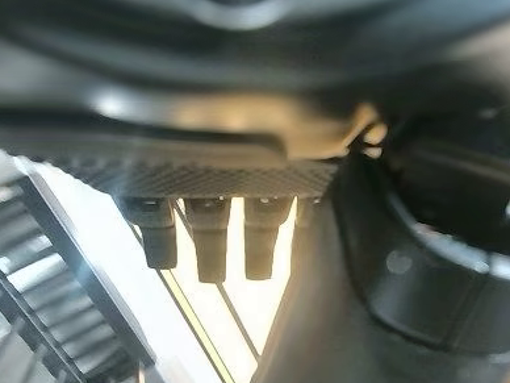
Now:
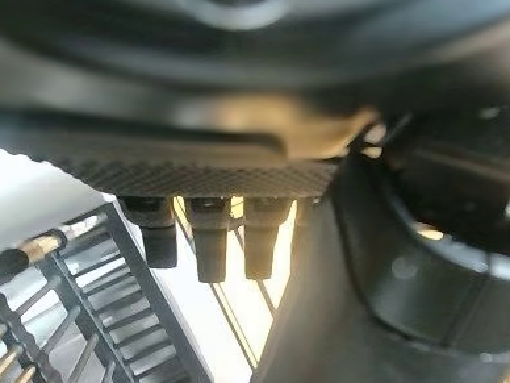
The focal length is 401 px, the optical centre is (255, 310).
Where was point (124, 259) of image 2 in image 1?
[48, 238]
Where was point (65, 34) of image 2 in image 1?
on the gripper
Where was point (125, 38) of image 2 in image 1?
on the gripper
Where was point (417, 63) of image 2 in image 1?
on the gripper
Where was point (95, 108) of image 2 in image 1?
on the gripper
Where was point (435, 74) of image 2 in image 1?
on the gripper
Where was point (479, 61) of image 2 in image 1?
on the gripper
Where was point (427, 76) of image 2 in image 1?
on the gripper
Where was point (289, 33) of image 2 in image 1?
on the gripper
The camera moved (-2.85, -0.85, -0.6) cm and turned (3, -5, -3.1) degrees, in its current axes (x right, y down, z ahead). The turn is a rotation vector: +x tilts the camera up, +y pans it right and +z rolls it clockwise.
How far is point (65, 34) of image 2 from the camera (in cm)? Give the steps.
Match in image 1: it moves with the camera, so can't triangulate
Estimated depth ≈ 4.3 cm
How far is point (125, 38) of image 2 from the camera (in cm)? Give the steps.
Match in image 1: it moves with the camera, so can't triangulate
Estimated depth ≈ 4.3 cm
